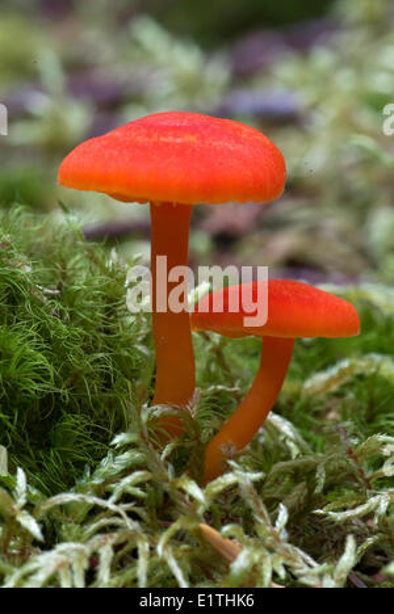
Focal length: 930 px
Prompt: How much is the distance from pixel column 97, row 395 to the red mushroom seen at column 172, row 192? In cm, please.
Response: 4.7 cm

Prompt: How much is the distance from pixel column 104, row 356 to pixel column 30, row 323? In cm, please.
Response: 1.4 cm

Prompt: Depth reading at the red mushroom seen at column 172, row 192? In cm, please.
Response: 13.5 cm

Prompt: Tell me the distance from the viewpoint to pixel column 268, row 360. In cm, please.
Response: 16.4 cm

Prompt: please estimate depth for pixel column 97, row 395
In cm, please.
Response: 16.6 cm

